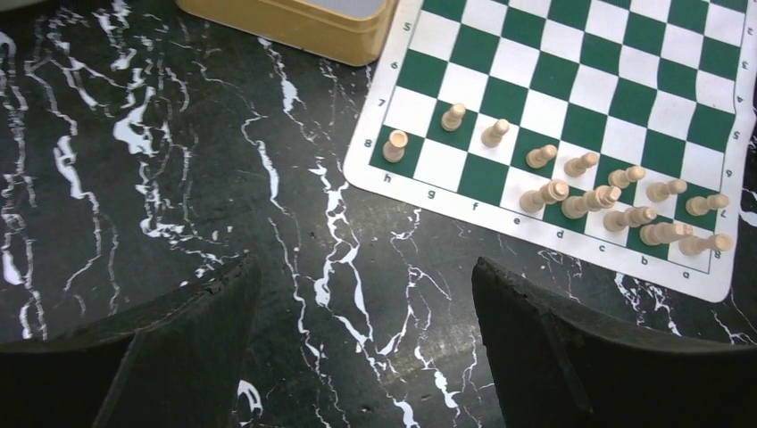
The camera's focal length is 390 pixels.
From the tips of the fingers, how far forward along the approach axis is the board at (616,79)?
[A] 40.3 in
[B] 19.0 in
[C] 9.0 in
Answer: C
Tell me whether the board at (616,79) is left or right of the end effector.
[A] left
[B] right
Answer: B
